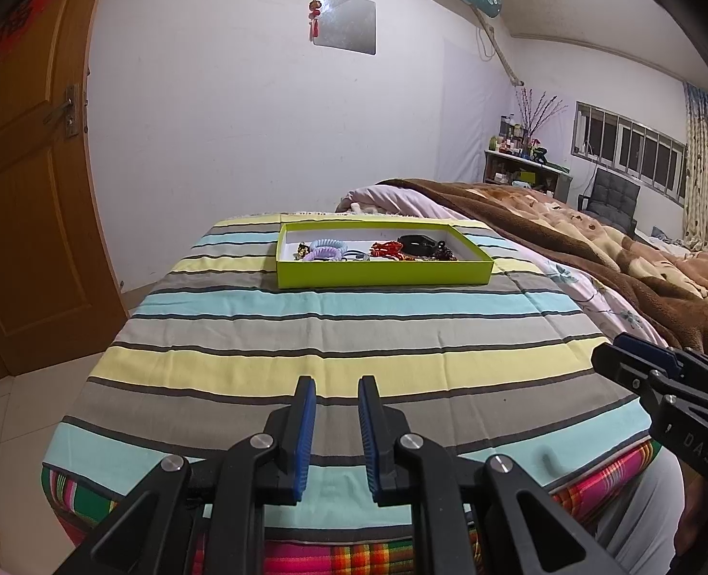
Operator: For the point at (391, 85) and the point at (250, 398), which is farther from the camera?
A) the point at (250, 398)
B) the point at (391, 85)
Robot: B) the point at (391, 85)
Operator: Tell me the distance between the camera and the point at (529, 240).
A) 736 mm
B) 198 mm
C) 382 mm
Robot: A) 736 mm
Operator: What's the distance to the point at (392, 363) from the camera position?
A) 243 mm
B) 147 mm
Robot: A) 243 mm
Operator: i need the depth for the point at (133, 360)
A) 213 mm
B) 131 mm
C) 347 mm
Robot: A) 213 mm
